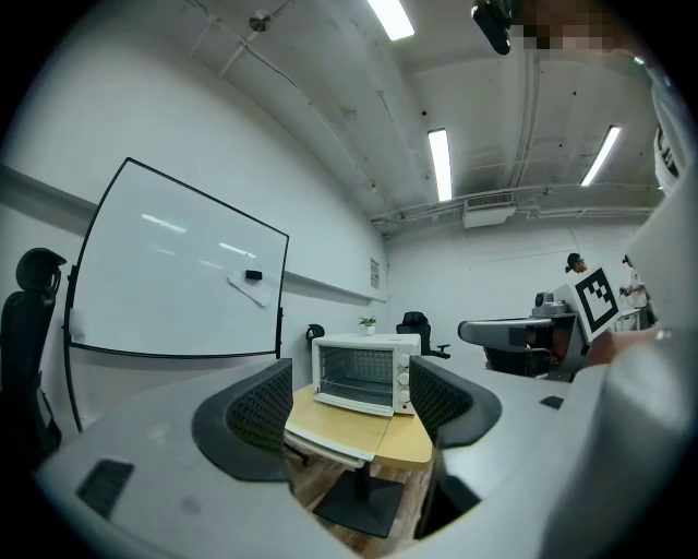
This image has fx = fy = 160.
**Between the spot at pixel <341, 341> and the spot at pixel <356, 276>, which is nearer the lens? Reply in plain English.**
Comparing how far the spot at pixel <356, 276> and the spot at pixel <341, 341> are from the camera, the nearer is the spot at pixel <341, 341>.

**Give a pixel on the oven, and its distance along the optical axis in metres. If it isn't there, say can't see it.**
<365, 371>, 0.77 metres

